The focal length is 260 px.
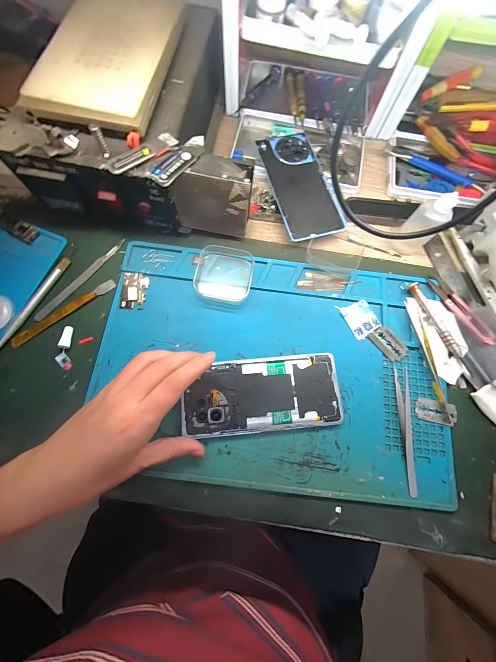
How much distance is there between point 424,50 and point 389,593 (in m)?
1.440

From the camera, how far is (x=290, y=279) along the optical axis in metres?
0.311

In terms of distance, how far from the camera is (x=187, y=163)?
0.242 m

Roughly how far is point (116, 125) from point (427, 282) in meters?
0.371

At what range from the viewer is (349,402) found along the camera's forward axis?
27.7cm

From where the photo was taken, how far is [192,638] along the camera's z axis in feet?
0.813

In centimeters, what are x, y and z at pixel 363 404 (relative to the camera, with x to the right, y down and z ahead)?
(12.3, 7.8, 27.9)

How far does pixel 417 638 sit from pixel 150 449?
124.3 cm

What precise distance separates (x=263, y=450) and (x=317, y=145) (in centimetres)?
40.5

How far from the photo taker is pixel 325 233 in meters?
0.317

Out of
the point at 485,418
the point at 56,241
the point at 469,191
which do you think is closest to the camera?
the point at 485,418

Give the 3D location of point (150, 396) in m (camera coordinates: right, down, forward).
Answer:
(-0.079, 0.054, 0.213)

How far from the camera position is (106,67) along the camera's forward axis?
249 millimetres

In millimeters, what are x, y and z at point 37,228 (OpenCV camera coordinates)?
(-252, -123, 311)

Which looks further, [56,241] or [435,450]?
[56,241]

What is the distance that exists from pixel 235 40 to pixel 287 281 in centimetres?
28.0

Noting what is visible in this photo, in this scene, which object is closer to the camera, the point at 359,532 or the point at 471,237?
the point at 359,532

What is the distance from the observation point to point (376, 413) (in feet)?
0.910

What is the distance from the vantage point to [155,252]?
317mm

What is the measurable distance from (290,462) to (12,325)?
0.328 m

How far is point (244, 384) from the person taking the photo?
0.888 ft

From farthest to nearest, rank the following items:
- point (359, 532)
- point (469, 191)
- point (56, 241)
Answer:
point (469, 191) → point (56, 241) → point (359, 532)

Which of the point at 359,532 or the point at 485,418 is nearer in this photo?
the point at 359,532
